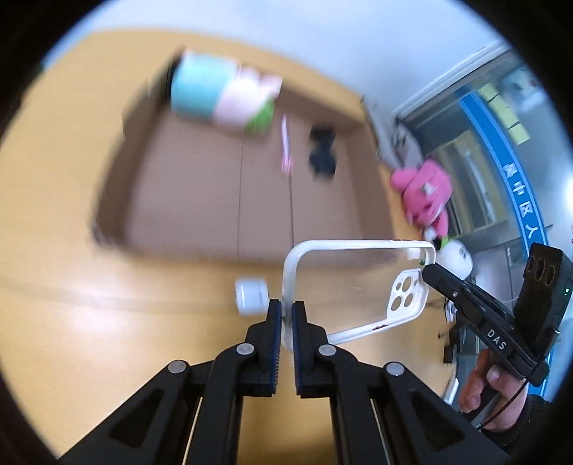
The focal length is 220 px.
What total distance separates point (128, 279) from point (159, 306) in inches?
2.24

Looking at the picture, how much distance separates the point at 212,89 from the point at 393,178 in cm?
57.4

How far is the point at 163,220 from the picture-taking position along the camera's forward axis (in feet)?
0.910

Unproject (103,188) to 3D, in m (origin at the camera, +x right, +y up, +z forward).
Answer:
(-0.217, 0.065, 0.187)

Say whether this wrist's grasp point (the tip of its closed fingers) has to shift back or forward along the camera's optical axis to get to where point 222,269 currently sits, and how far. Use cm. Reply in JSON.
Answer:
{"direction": "forward", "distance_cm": 17.5}

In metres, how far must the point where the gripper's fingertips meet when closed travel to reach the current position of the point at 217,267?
0.199

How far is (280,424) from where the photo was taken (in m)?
0.274

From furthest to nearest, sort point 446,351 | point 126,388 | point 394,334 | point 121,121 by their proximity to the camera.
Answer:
1. point 446,351
2. point 394,334
3. point 121,121
4. point 126,388

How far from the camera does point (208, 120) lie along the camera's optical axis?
1.136 ft

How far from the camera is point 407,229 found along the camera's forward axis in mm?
600

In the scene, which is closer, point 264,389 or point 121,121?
point 264,389

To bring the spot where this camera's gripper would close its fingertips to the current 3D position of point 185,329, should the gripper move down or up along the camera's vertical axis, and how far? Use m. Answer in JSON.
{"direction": "down", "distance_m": 0.081}

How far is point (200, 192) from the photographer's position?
31.4 cm

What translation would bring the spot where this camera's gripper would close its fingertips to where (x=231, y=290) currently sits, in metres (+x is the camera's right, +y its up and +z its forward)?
(-0.081, -0.033, 0.174)

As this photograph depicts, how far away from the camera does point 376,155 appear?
0.449 metres

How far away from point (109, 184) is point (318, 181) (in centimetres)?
37.6

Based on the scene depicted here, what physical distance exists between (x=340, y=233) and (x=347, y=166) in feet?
0.616

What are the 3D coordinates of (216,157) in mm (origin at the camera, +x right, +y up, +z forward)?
(-120, 145, 340)

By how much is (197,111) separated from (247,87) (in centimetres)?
9.9

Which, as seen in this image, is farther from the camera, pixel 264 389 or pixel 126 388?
pixel 126 388

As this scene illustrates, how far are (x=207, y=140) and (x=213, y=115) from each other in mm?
49

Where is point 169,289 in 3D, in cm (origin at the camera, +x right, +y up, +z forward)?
(-15.9, -6.2, 26.1)

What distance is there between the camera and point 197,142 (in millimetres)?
329

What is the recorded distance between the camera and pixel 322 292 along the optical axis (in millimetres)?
283

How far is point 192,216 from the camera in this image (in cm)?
30.0

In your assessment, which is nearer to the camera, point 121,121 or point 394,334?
point 121,121

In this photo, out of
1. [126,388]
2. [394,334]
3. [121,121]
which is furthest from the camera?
[394,334]
